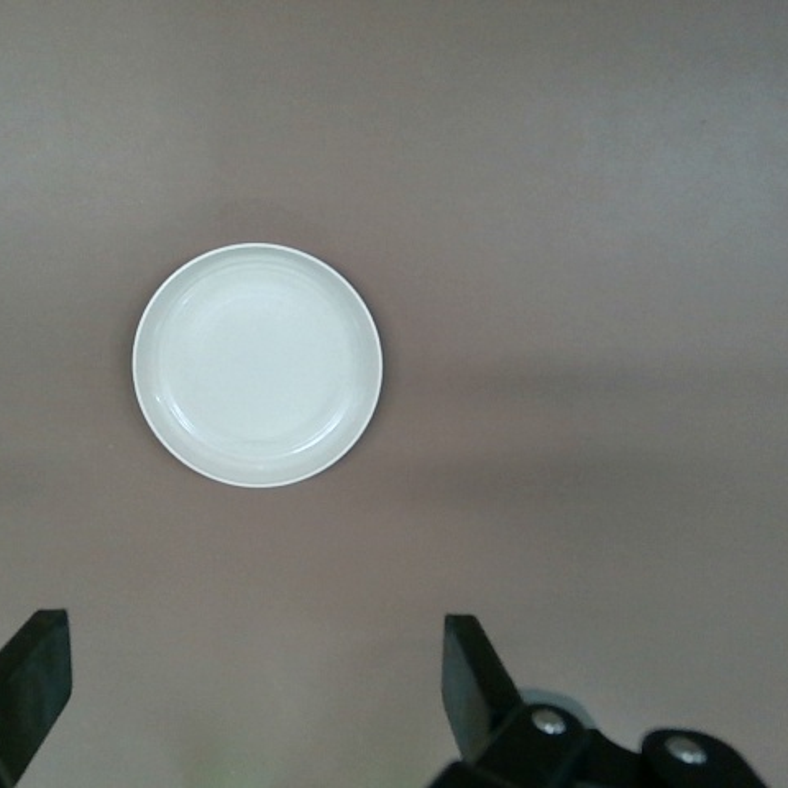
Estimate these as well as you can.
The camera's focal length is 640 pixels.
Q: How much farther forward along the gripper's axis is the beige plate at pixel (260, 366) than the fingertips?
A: 36.8 centimetres
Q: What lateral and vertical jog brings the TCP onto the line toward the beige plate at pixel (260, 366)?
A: Left by 2.2 centimetres and up by 4.2 centimetres
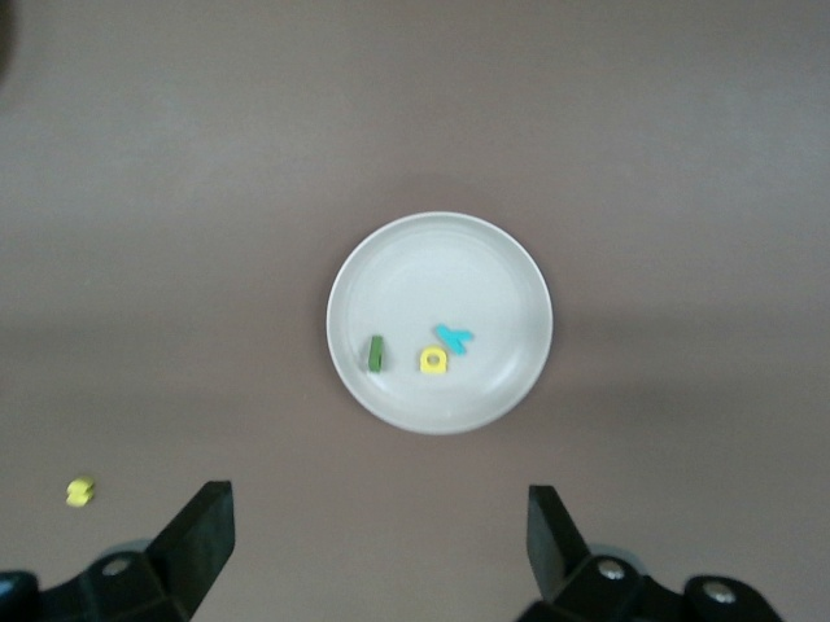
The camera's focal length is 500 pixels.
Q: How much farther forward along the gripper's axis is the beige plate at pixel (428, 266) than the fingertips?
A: 29.4 centimetres
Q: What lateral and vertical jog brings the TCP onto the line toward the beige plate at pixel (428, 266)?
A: Right by 2.3 centimetres and up by 6.8 centimetres
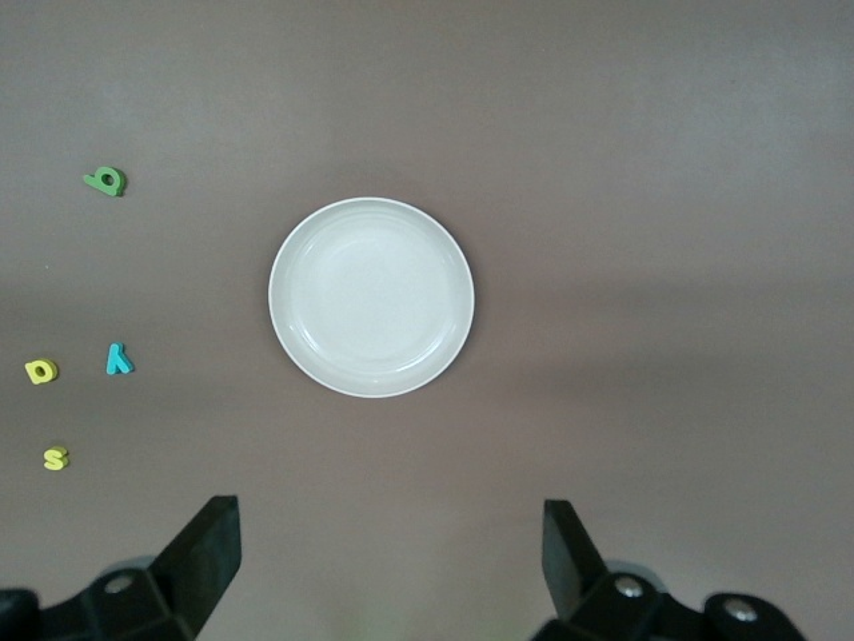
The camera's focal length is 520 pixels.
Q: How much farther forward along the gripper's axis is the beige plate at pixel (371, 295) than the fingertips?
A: 36.2 centimetres
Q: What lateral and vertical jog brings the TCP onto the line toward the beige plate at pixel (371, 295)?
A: Left by 4.5 centimetres and up by 4.5 centimetres
